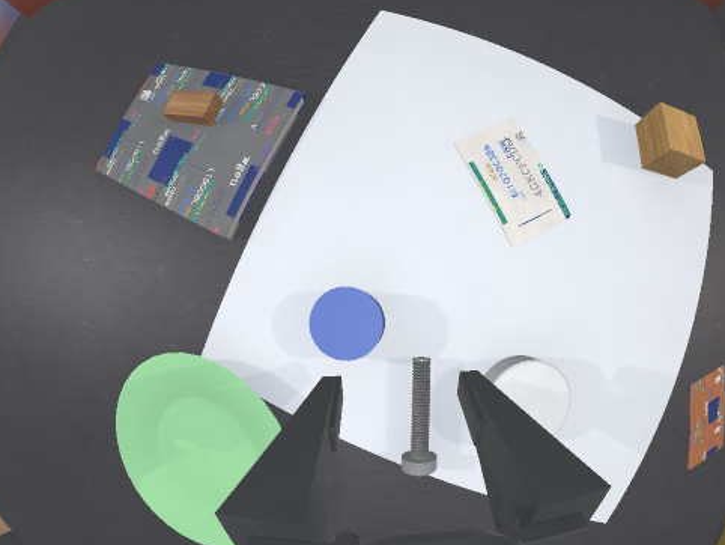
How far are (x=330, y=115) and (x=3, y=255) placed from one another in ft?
1.529

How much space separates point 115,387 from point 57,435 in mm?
138

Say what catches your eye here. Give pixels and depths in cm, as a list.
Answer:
- cube (670, 142): 17.1 cm
- plate (190, 440): 22.5 cm
- book (202, 154): 24.2 cm
- bolt (420, 423): 19.8 cm
- cylinder (346, 322): 20.0 cm
- block (193, 107): 23.1 cm

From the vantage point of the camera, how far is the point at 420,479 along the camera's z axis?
0.684 feet

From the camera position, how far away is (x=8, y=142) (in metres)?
0.317

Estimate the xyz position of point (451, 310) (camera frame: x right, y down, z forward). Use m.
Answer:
(0.058, 0.025, 0.219)

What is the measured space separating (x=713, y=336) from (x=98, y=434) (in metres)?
0.568

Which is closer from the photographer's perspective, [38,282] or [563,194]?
[563,194]

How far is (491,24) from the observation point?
9.48 inches

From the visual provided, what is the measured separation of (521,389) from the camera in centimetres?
18.1

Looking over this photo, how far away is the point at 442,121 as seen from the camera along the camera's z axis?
0.234 meters

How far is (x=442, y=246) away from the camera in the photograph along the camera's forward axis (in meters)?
0.224

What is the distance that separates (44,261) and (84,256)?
0.275ft

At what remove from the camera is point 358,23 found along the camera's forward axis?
255 mm

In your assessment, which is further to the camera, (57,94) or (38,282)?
(57,94)

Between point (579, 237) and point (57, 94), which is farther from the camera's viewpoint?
point (57, 94)

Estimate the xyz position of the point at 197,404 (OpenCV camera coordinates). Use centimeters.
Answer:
(-12.3, 9.8, 22.8)

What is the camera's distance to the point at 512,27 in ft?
0.782
